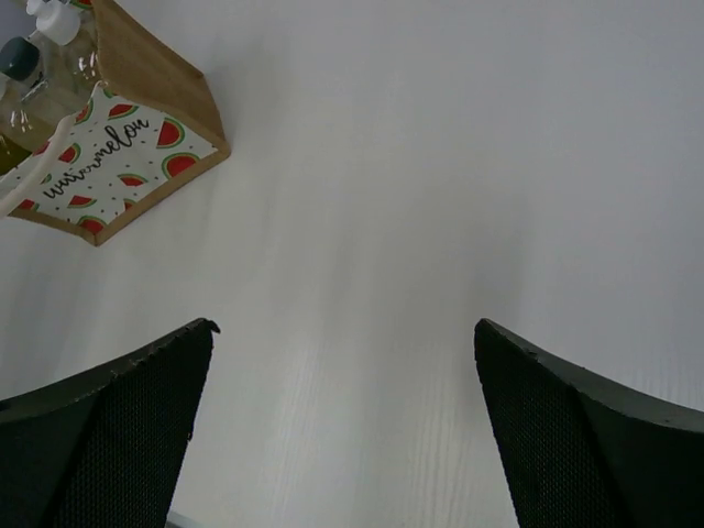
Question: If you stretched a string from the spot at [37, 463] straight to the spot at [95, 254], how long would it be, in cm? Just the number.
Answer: 54.8

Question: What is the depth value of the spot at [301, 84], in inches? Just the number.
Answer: 18.3

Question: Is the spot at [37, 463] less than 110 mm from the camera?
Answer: Yes

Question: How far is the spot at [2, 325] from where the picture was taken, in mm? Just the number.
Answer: 579

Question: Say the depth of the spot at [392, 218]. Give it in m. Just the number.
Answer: 0.384

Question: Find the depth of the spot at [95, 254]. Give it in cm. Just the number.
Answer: 53.8

